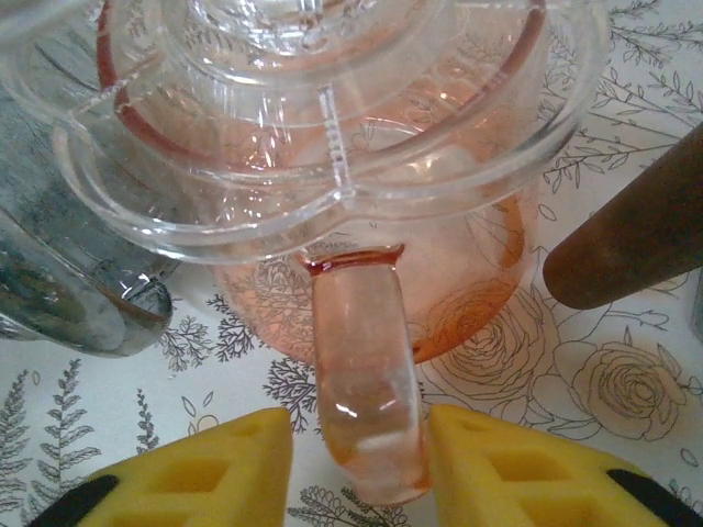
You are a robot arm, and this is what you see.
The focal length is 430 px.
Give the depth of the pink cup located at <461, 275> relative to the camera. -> Close to 136 mm.
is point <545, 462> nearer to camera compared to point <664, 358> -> yes
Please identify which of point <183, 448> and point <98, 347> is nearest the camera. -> Closer: point <183, 448>
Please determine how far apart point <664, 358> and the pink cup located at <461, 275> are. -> Looks like 61 mm.
